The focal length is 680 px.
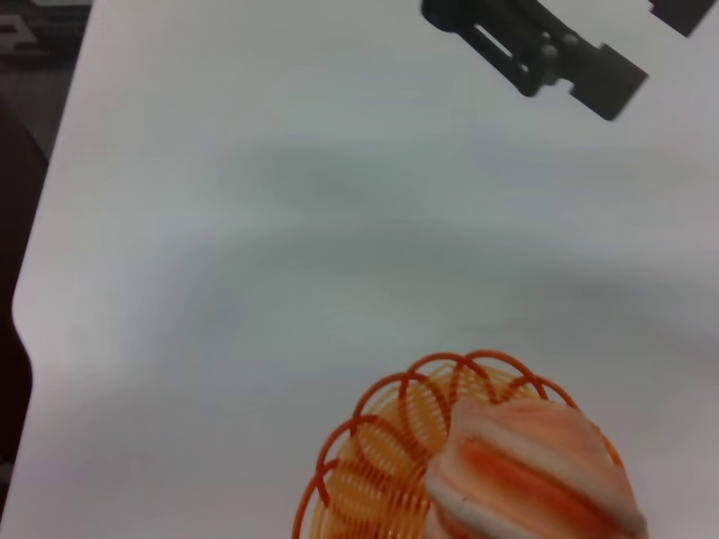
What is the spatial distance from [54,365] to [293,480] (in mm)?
148

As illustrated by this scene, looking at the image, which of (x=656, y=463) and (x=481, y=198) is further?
(x=481, y=198)

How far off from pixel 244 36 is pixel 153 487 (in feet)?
1.108

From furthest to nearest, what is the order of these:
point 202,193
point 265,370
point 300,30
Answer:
1. point 300,30
2. point 202,193
3. point 265,370

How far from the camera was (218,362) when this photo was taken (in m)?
0.364

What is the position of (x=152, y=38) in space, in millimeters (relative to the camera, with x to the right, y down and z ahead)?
(-163, -176, 520)

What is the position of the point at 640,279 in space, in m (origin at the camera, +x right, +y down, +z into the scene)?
(0.150, 0.004, 0.376)

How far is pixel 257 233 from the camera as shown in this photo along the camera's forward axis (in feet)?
1.348

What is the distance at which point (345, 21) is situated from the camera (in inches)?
20.38

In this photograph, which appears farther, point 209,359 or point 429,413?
point 209,359

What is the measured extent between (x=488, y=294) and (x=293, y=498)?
148 millimetres

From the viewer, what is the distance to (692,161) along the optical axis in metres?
0.420

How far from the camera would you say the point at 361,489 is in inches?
11.52

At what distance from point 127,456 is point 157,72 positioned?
287 millimetres

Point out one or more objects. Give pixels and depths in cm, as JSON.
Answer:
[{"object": "basket", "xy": [388, 431], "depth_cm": 30.0}]

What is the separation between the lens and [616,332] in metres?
0.359

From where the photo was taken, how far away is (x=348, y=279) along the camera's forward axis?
1.273 ft

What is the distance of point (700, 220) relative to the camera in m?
0.395
